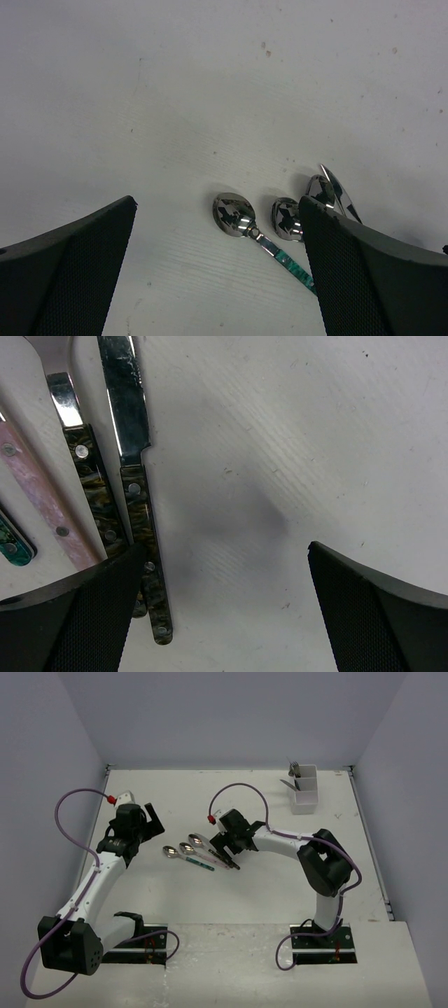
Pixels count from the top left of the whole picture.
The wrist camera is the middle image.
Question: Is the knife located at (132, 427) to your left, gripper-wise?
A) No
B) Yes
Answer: B)

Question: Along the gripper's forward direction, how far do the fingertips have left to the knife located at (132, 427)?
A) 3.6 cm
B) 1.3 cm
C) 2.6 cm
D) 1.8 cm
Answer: A)

